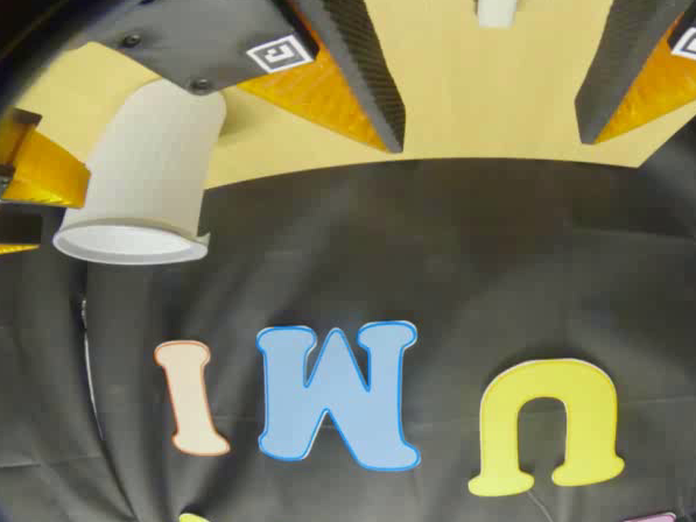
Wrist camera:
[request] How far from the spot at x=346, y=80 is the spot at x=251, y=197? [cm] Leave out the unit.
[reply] 81.0
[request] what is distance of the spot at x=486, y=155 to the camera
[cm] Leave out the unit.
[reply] 72.5
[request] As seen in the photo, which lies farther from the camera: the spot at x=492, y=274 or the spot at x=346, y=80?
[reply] spot at x=492, y=274
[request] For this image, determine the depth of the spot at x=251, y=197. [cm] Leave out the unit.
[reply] 86.9
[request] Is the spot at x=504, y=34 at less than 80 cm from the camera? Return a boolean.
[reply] True
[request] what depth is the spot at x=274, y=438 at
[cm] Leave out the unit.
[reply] 69.7
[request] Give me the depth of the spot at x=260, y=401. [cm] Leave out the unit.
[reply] 72.6
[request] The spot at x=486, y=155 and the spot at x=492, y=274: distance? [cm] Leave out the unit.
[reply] 29.6
